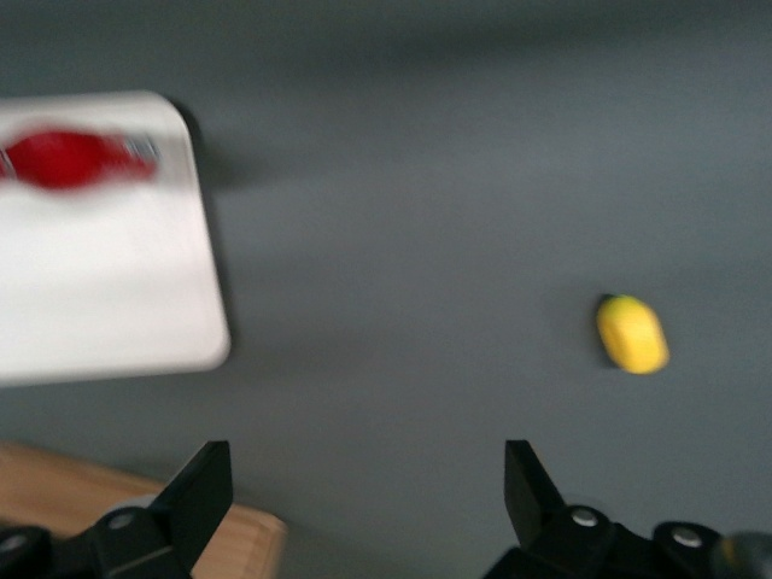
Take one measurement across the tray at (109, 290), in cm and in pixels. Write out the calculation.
Physical size ≈ 27.7 cm
Edges: (98, 95), (115, 375)
Apparent size = √((115 − 98)² + (375 − 95)²) = 281 px
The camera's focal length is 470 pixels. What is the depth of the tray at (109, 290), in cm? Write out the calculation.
Distance = focal length × physical size ÷ apparent size = 470 × 27.7 ÷ 281 = 46.3 cm
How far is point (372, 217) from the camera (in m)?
0.448
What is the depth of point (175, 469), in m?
0.526
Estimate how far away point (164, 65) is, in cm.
40.7
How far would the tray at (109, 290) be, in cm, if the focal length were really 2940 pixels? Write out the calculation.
Distance = focal length × physical size ÷ apparent size = 2940 × 27.7 ÷ 281 = 289.8 cm
